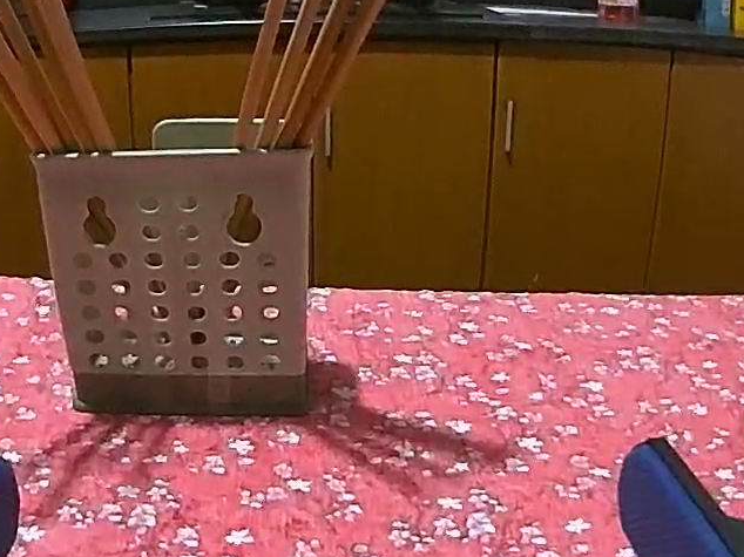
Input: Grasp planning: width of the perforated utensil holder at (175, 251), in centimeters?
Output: 12.7 centimeters
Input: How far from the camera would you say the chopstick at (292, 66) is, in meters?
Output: 0.300 meters
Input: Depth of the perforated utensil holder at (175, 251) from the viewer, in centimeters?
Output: 34.1 centimeters
